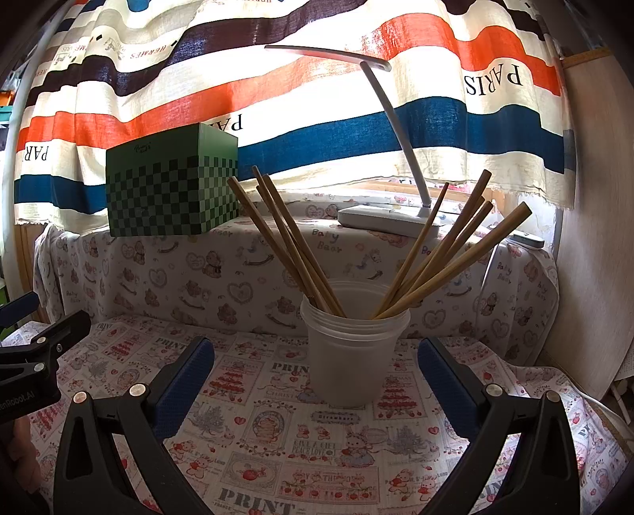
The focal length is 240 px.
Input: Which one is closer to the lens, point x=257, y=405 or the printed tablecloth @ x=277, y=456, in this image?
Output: the printed tablecloth @ x=277, y=456
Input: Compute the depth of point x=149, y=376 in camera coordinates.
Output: around 20.9 cm
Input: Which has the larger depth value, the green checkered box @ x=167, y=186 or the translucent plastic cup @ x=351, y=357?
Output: the green checkered box
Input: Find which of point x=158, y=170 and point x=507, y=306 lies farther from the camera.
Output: point x=507, y=306
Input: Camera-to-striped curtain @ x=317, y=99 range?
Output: around 31.7 cm
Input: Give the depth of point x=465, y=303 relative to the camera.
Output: around 29.1 cm
